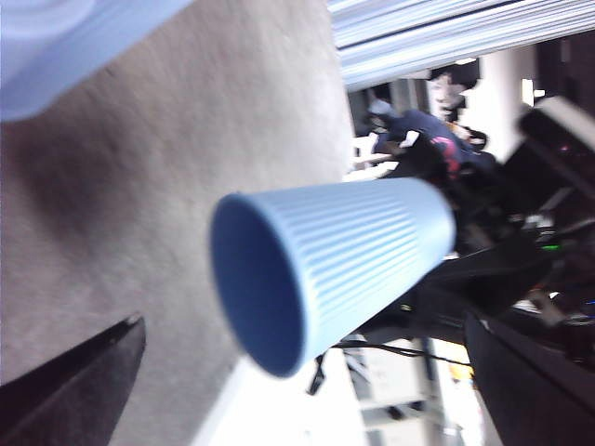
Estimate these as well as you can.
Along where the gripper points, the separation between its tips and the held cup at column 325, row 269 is 0.9 in.
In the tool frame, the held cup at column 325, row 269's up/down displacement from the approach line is 0.3 in up.
